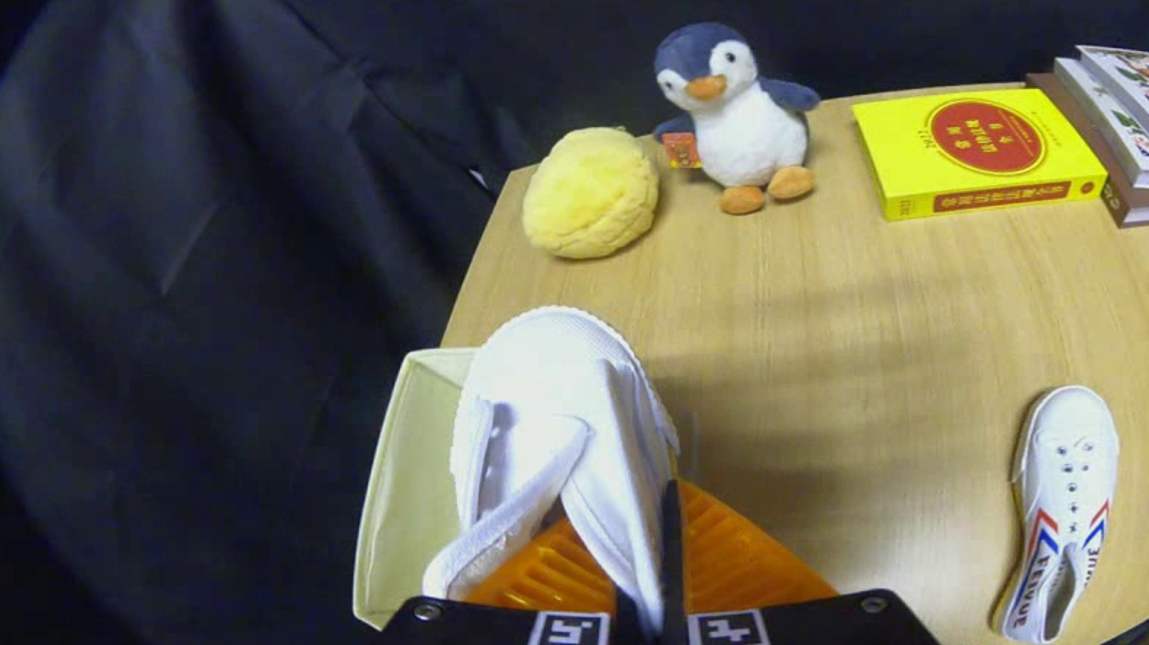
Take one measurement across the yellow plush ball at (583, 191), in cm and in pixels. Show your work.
Physical size ≈ 14.3 cm
Edges: (531, 180), (657, 207)
Size in the image = sqrt((657 - 531)^2 + (207 - 180)^2) = 129 px
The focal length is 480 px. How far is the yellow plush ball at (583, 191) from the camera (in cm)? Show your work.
Depth = focal length * physical size / size in the image = 480 * 14.3 / 129 = 53.2 cm
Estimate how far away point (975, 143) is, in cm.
40.2
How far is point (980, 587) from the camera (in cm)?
22.2
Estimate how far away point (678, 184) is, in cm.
58.9
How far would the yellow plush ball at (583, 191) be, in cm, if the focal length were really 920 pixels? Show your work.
Depth = focal length * physical size / size in the image = 920 * 14.3 / 129 = 102.0 cm
